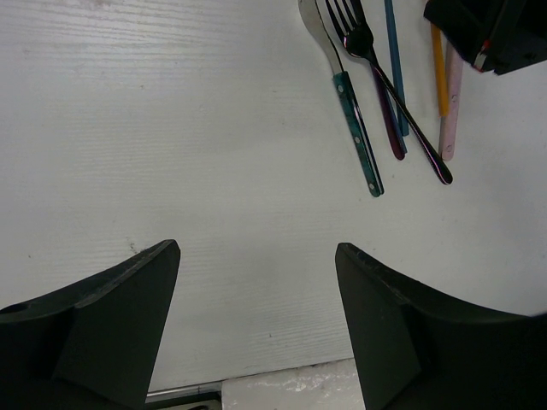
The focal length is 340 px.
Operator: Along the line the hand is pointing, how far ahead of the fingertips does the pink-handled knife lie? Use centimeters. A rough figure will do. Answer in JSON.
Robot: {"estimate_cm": 21}
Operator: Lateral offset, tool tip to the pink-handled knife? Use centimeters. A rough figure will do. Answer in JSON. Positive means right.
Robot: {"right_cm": 17}
